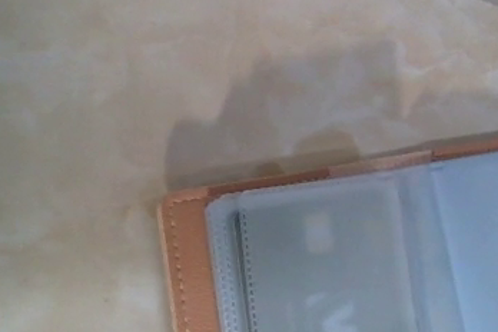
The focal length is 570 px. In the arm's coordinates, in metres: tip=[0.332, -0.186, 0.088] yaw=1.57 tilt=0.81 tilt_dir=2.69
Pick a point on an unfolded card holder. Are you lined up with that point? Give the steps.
Unfolded card holder: at (188, 325)
Where the gripper would land, going straight down: (152, 280)
Gap right in the picture ≈ 0.010 m
Gap up in the picture ≈ -0.012 m
Picture right, in the arm's axes = (cos(yaw), sin(yaw)) = (cos(1.57), sin(1.57)) = (0.001, 1.000)
Picture up, in the arm's axes = (-sin(yaw), cos(yaw)) = (-1.000, 0.001)
Move = gap right * picture right + gap up * picture up = 0.010 * (0.001, 1.000) + (-0.012) * (-1.000, 0.001) = (0.012, 0.010) m
Target = tip + move = (0.332, -0.186) + (0.012, 0.010) = (0.344, -0.176) m
Length of the move = sqrt(0.012^2 + 0.010^2) = 0.016 m
Lined up (within 0.02 m)? 0.016 < 0.02, so yes
